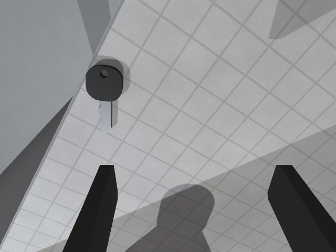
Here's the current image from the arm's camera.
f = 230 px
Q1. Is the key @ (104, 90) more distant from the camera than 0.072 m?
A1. yes

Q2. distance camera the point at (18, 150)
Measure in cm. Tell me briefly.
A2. The point at (18, 150) sits 124.6 cm from the camera.

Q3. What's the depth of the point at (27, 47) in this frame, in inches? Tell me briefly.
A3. The estimated depth of the point at (27, 47) from the camera is 39.4 in.

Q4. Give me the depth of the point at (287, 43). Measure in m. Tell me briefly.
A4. The estimated depth of the point at (287, 43) from the camera is 0.115 m.

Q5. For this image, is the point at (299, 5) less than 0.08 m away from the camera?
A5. no

